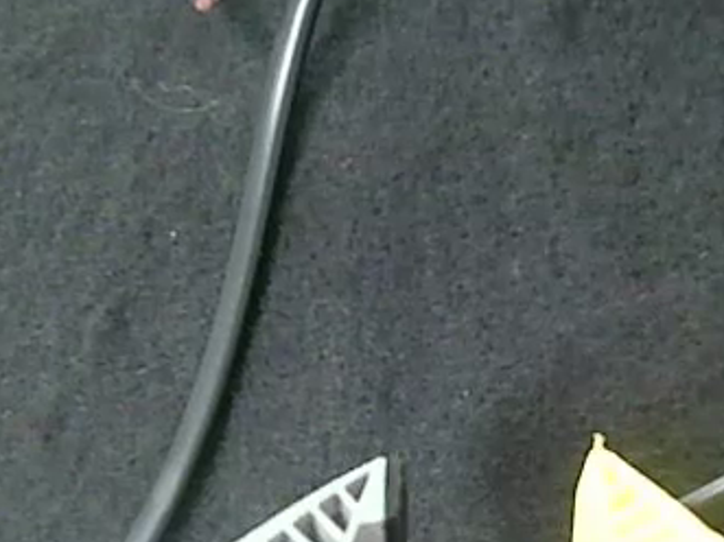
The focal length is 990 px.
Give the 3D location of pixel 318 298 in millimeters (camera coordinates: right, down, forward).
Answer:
(-6, 4, 145)

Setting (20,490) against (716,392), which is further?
(20,490)

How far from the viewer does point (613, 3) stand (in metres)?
0.132

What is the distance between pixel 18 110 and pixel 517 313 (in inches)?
3.48

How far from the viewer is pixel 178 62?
0.157 m

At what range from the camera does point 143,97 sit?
0.520 ft

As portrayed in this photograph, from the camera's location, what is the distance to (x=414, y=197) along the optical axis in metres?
0.140

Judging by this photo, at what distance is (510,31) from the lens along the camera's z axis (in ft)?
0.449

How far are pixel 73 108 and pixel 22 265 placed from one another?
2.6cm

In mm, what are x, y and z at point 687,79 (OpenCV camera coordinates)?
(42, -25, 127)

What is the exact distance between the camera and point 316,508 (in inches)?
4.35

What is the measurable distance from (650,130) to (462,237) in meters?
0.029

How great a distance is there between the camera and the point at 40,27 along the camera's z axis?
0.547ft

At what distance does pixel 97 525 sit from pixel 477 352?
0.219 feet

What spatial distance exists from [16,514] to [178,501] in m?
0.030

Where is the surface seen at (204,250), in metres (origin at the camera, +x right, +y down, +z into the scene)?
(-0.024, -0.003, 0.153)

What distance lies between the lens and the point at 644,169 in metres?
0.128

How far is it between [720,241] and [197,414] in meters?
0.078

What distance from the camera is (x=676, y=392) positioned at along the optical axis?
0.125m

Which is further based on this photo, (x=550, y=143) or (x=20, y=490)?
(x=20, y=490)
